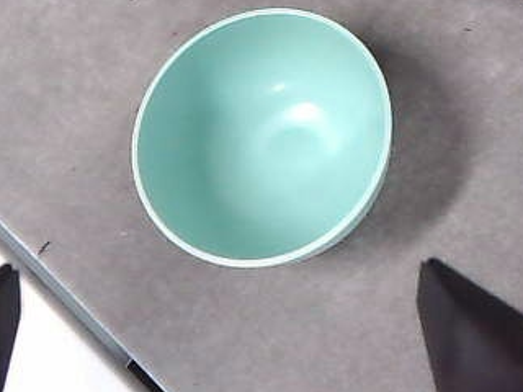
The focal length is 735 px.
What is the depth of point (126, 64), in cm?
43.0
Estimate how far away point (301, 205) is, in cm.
35.2
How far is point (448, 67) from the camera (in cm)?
35.6
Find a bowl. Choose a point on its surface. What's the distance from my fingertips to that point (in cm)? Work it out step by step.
Where the fingertips would meet: at (225, 286), depth ≈ 12.3 cm
Bowl: at (262, 135), depth ≈ 37.7 cm
Ahead = object depth - fingertip depth = 37.7 - 12.3 = 25.4 cm
Right of the fingertips ≈ 2.1 cm
Down from the fingertips ≈ -1.6 cm
Total distance = √(ahead² + right² + down²) = √(25.4² + 2.1² + (-1.6)²) = 25.5 cm
